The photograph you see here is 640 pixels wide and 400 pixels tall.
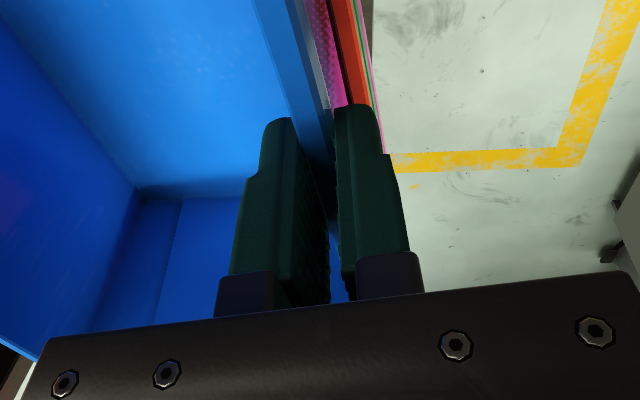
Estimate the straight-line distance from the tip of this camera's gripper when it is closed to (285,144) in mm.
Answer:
24

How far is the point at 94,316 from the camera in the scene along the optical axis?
0.29 meters

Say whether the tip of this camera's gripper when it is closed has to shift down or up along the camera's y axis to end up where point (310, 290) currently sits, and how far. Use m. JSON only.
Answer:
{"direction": "down", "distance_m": 0.032}

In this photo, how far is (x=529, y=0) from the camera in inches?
45.30

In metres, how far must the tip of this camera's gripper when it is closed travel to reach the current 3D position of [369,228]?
0.05

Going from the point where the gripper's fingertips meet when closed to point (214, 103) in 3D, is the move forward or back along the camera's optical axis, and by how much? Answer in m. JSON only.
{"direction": "forward", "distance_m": 0.138}

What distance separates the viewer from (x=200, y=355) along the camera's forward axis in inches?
2.67

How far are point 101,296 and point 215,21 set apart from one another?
0.656 feet

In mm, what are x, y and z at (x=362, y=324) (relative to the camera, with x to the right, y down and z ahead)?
(6, 19, 65)

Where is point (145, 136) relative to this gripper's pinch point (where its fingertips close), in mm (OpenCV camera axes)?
(-122, -31, 165)

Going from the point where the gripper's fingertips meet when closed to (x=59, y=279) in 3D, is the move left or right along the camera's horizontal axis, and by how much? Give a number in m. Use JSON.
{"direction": "left", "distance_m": 0.165}

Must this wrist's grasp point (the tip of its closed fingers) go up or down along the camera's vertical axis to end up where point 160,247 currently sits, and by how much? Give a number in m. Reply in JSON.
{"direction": "down", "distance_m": 0.047}

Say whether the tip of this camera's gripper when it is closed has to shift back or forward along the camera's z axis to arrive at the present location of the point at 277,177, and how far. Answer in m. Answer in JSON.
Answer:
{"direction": "back", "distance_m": 0.029}

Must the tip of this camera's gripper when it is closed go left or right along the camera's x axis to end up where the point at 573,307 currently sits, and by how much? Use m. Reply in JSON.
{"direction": "right", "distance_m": 0.032}

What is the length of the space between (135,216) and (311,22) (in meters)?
0.24

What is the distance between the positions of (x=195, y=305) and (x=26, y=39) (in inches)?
7.33

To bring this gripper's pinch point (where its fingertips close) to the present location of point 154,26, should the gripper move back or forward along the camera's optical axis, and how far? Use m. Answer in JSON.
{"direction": "forward", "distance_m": 0.103}

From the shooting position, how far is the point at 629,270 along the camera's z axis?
176.3 centimetres

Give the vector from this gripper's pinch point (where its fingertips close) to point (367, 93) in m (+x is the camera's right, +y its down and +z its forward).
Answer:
(0.019, -0.038, 0.074)

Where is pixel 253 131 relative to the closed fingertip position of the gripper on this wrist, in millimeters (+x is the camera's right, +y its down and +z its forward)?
(-46, -33, 152)
